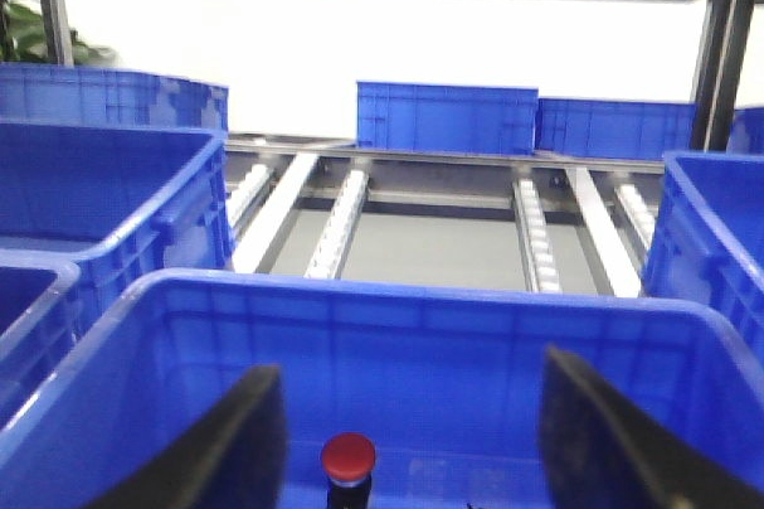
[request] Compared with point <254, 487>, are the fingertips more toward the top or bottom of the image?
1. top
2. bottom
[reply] 1
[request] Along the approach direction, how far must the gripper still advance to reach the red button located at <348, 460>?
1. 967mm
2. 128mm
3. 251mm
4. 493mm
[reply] 3
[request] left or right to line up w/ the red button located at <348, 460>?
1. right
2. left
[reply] 2
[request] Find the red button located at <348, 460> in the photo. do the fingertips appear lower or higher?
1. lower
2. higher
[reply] 2
